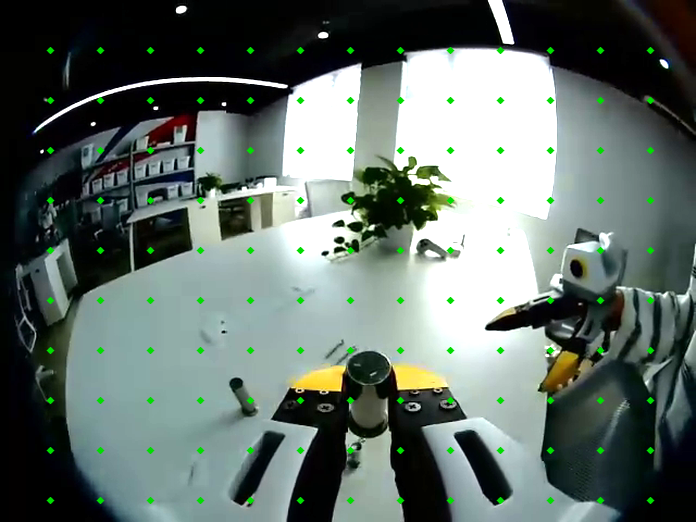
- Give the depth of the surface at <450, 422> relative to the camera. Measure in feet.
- The depth is 0.2ft.
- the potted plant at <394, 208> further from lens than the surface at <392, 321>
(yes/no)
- yes
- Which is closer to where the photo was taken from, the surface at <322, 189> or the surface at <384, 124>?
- The surface at <322, 189>, it seems.
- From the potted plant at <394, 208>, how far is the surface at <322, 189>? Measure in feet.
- My estimate is 3.4ft.
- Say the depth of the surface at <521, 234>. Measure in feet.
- Roughly 4.7ft from the viewpoint.
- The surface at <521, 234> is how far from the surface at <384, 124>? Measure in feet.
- Best guess: 6.5ft.
